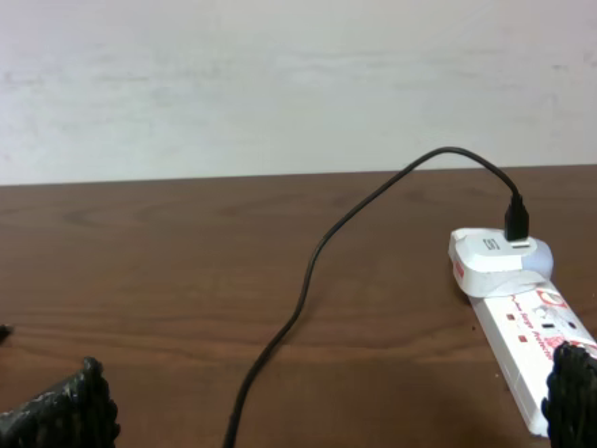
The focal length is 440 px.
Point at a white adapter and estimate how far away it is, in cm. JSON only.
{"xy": [502, 269], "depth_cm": 32.0}
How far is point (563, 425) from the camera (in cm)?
9.1
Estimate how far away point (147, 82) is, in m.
0.564
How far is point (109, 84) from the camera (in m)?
0.567
